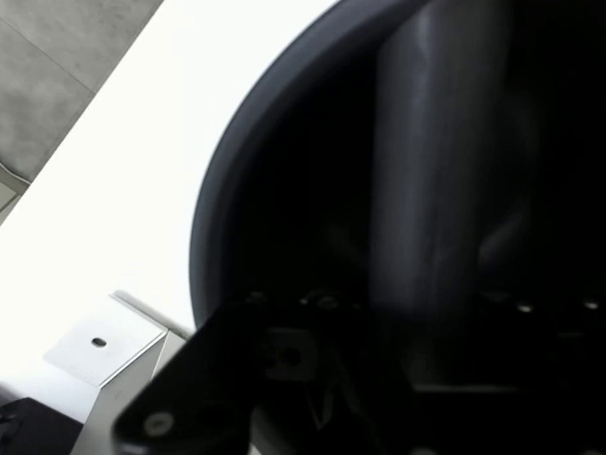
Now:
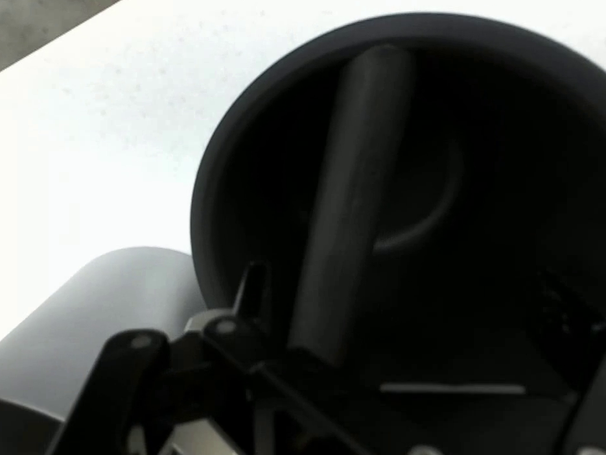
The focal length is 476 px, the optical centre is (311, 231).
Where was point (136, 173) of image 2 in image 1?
[286, 21]
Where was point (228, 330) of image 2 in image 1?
on the gripper
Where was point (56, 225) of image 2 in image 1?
[242, 81]
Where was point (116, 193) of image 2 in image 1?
[276, 42]
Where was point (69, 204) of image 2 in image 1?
[247, 62]
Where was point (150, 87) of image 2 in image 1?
out of view
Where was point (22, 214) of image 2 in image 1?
[219, 81]
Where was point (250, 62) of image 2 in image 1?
out of view
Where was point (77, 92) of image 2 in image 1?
out of view
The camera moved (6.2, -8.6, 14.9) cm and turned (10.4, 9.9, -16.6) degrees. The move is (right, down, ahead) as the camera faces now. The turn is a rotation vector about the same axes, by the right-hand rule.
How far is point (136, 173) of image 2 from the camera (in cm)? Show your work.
In image 1: (286, 21)
Lens distortion: small
Corrected for the turn = (286, 21) rotated by (-10.4, -9.9, 16.6) degrees = (254, 105)
Disparity in x = 254 - 136 = 118 px
Pixels from centre = 254 - 311 = -57 px
Depth = (focal length * move right - pixels from centre * move ahead) / disparity = (476 * 6.2 - (-57) * 14.9) / 118 = (2951.2 - (-849.3)) / 118 = 3800.5 / 118 = 32.2 cm
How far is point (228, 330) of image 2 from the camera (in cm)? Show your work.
In image 1: it moves with the camera, so can't triangulate
Estimated depth ≈ 11.5 cm
